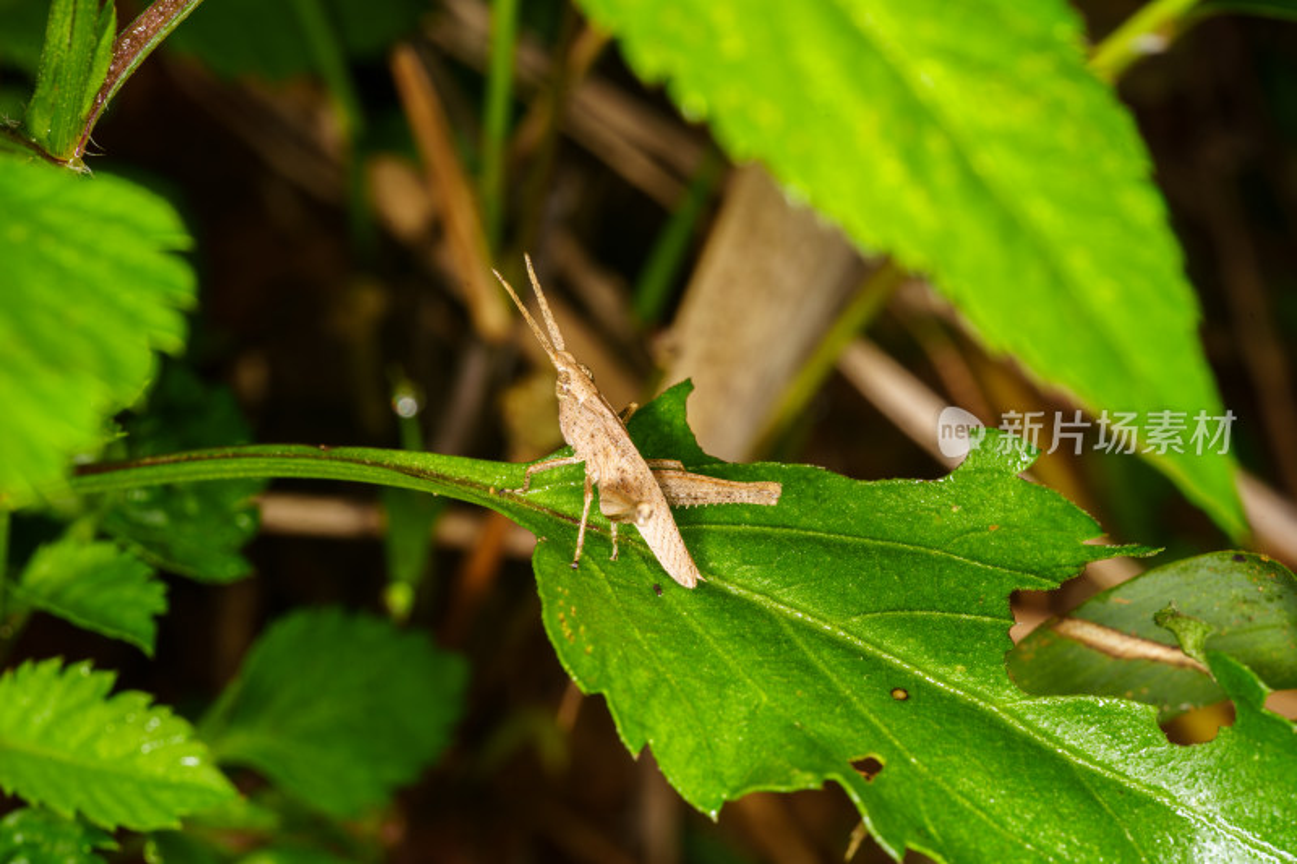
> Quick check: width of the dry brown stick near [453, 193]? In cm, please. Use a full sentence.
Edge to edge, the dry brown stick near [453, 193] spans 0.6 cm.
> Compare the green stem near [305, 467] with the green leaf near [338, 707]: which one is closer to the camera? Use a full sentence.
Of the two, the green stem near [305, 467] and the green leaf near [338, 707], the one nearest the camera is the green stem.
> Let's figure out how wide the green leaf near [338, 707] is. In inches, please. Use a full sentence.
The real-world width of the green leaf near [338, 707] is close to 1.0 in.
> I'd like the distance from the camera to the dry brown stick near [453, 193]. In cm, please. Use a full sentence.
Along the camera's viewing axis, the dry brown stick near [453, 193] is 18.2 cm out.
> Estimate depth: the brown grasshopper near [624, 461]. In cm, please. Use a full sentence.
The distance from the camera to the brown grasshopper near [624, 461] is 11.5 cm.
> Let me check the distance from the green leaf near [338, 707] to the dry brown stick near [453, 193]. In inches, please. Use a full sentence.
A string stretched from the green leaf near [338, 707] to the dry brown stick near [453, 193] would measure 3.0 in.
